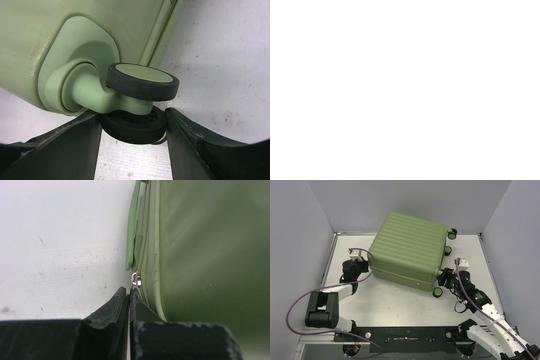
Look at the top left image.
From the fingertips, the distance to the wheel located at x=133, y=129 comes to 48 mm.
